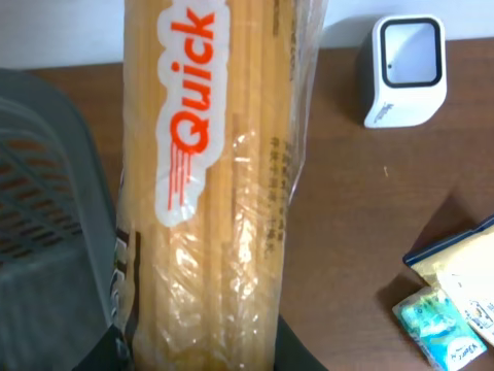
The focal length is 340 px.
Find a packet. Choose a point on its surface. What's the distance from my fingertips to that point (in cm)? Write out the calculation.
Where the fingertips would meet: pixel (198, 305), depth ~ 9.5 cm
Packet: pixel (428, 314), depth ~ 36.6 cm
Forward = object depth - fingertip depth = 36.6 - 9.5 = 27.1 cm
Right of the fingertips ~ 25.2 cm
Down from the fingertips ~ 10.8 cm
Straight-line distance = sqrt(forward**2 + right**2 + down**2) = sqrt(27.1**2 + 25.2**2 + 10.8**2) = 38.5 cm
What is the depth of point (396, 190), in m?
0.440
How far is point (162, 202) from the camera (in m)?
0.067
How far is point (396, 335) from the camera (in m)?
0.385
